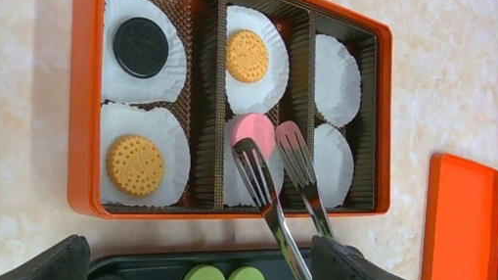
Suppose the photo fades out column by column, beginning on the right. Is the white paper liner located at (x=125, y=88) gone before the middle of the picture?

no

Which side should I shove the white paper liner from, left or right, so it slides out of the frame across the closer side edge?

right

